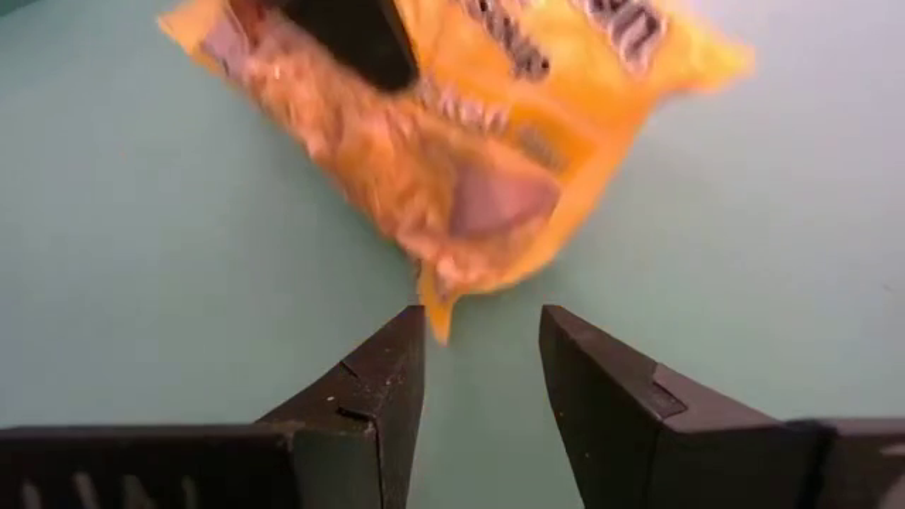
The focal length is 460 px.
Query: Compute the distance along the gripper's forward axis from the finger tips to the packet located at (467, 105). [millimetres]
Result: 35
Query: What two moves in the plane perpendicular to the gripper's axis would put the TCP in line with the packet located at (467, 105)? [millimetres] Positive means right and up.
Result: (-6, 49)
